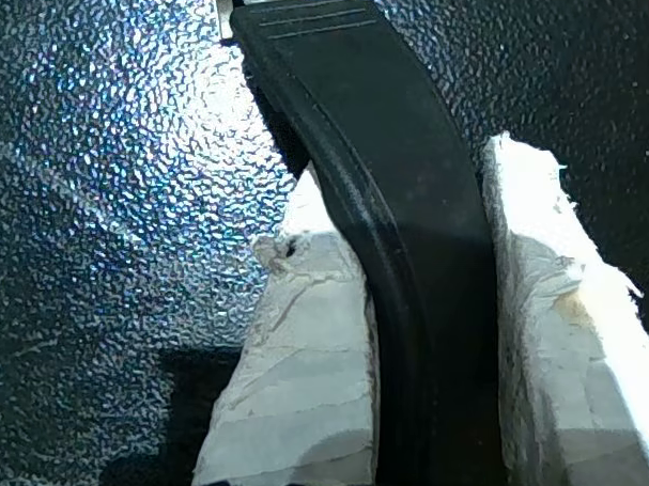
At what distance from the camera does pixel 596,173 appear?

12.8 cm

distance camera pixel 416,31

12.7 cm

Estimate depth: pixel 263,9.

11.1 cm

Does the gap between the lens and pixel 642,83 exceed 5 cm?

yep

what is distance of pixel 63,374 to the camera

12.0 cm

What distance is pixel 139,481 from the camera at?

12.0 cm

